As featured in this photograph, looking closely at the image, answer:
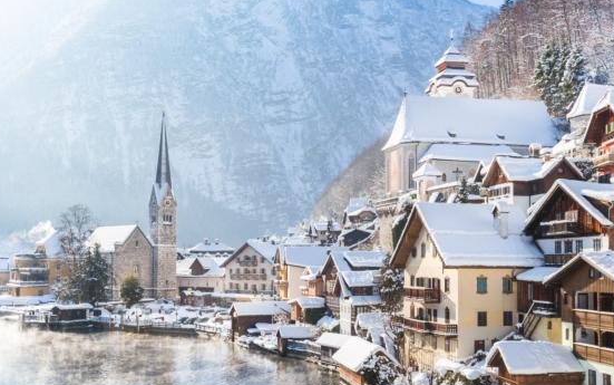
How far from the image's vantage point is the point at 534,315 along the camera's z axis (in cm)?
3742

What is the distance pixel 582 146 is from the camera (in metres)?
60.4

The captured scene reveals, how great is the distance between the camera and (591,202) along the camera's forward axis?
122 ft

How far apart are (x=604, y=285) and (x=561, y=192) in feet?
33.7

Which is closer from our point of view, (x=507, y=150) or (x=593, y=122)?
(x=593, y=122)

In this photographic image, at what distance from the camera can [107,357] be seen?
6684cm

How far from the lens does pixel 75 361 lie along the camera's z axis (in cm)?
6489

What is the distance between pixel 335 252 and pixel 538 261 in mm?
30493

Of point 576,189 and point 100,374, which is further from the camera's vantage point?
point 100,374

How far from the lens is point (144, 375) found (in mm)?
56050

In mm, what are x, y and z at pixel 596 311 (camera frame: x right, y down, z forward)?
(15070, 6229, 31046)

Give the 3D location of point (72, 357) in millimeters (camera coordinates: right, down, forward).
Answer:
(-26631, 18797, 67120)

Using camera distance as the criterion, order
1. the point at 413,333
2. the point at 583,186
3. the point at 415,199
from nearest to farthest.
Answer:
the point at 583,186 < the point at 413,333 < the point at 415,199

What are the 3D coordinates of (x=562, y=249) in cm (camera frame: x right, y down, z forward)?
(1703, 384, 4018)

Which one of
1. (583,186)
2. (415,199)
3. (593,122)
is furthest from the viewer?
(415,199)

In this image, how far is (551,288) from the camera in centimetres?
3726

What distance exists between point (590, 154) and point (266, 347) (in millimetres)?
39986

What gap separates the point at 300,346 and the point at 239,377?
12.6 meters

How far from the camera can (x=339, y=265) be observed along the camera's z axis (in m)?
66.3

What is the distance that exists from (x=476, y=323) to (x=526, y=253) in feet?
19.7

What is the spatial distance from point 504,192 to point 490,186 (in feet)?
9.68

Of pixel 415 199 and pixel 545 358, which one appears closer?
pixel 545 358

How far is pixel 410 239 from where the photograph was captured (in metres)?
47.7
